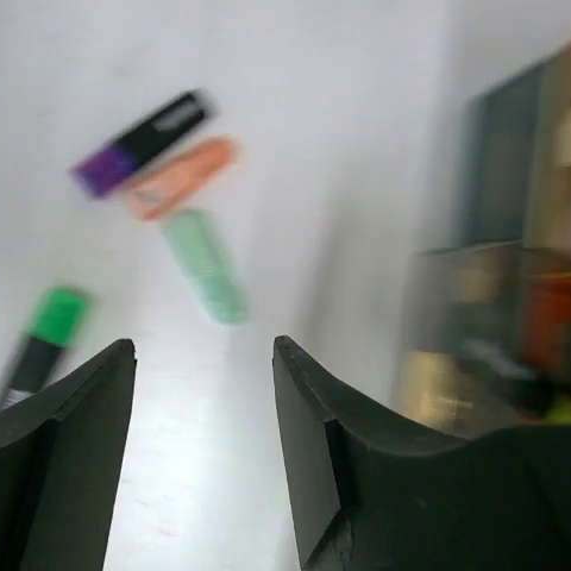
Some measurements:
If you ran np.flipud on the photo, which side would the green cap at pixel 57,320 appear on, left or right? Left
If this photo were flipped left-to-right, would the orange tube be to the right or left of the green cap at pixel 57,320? Left
